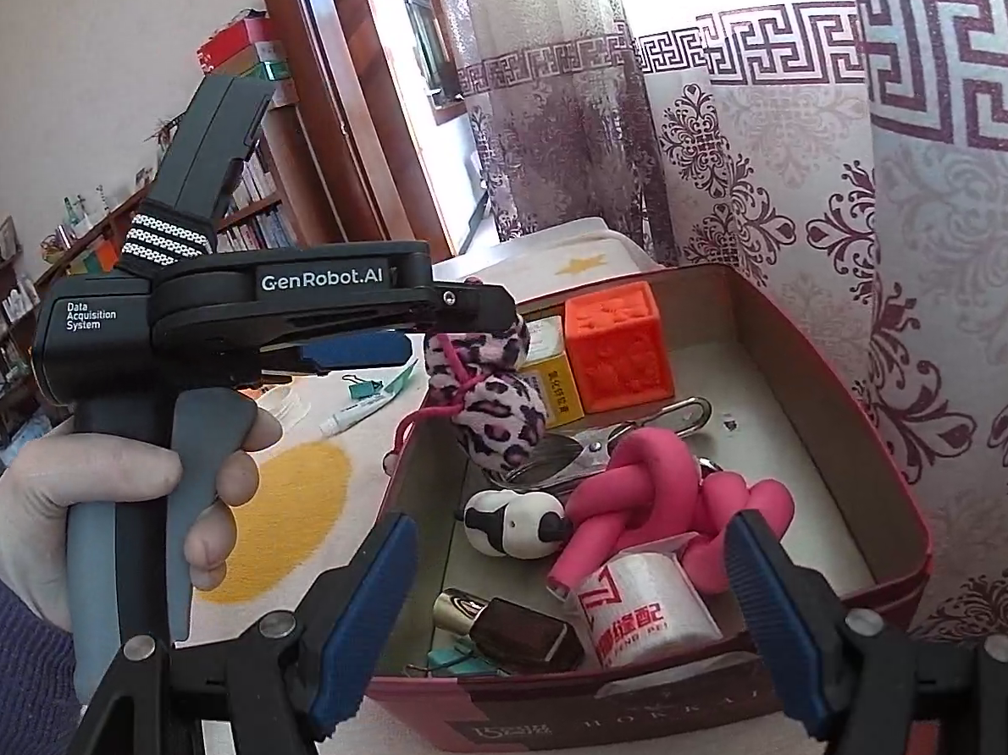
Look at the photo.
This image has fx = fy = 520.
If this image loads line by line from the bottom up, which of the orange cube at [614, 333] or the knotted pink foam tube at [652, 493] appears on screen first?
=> The knotted pink foam tube
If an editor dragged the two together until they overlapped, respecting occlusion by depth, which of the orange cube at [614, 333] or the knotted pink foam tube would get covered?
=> The orange cube
